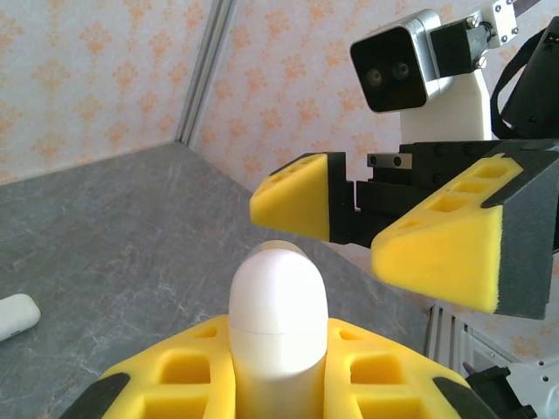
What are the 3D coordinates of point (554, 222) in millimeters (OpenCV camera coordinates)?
(93, 4, 114)

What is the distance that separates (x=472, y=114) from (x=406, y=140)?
41 mm

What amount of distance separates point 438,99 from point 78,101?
0.608m

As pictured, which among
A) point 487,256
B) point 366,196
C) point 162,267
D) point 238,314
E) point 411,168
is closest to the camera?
point 238,314

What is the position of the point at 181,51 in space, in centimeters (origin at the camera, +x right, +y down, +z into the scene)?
(-20.1, -33.8, 72.8)

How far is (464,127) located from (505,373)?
380 millimetres

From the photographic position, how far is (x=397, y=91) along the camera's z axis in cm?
17.6

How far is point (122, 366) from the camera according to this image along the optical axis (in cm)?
6.4

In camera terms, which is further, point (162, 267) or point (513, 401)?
point (162, 267)

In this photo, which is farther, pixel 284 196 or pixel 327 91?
pixel 327 91

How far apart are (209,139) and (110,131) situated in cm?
25.0

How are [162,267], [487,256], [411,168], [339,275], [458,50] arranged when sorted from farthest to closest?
[339,275]
[162,267]
[411,168]
[458,50]
[487,256]

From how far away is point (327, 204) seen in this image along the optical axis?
21.9 centimetres

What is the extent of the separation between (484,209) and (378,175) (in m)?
0.125

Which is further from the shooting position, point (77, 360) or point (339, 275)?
point (339, 275)

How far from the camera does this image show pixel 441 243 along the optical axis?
0.342 ft

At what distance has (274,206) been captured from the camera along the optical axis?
0.651 feet

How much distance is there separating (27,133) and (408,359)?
660 mm

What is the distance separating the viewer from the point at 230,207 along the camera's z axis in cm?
72.6

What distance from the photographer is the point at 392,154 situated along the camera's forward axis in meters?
0.206

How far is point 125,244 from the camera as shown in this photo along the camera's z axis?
1.760 feet

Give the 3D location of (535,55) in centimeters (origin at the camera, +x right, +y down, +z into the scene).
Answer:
(14.8, -8.8, 19.4)

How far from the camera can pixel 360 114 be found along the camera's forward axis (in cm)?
69.0
